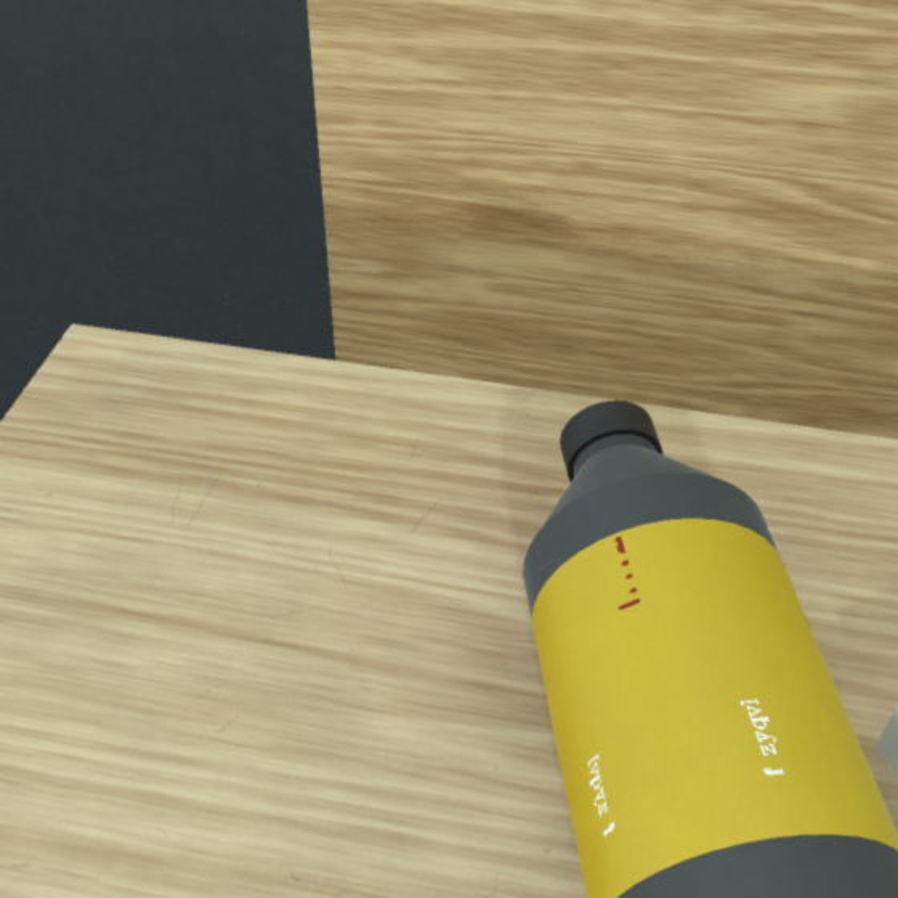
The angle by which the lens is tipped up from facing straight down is 45°.
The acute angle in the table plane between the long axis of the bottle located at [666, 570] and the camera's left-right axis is 84°.
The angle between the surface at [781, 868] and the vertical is 84°.
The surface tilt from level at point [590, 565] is 40°.
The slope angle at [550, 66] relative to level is 90°.
